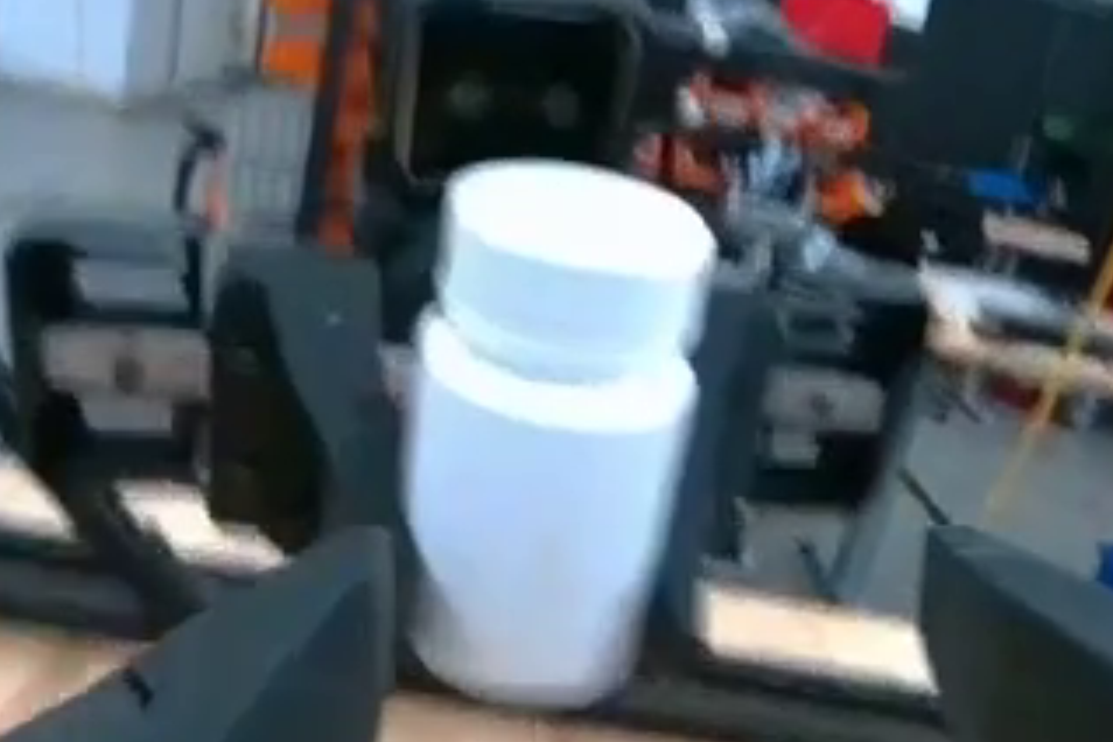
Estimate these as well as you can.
Width-wise, the bottle near column 554, row 386 comes in at 1.5 inches.
The true length of the bottle near column 554, row 386, not its pixel size, is 3.1 inches.
The distance between the lens and the white cap near column 579, row 246 is 5.7 inches.
To fit around the white cap near column 579, row 246, the fingers should spread 1.4 inches.
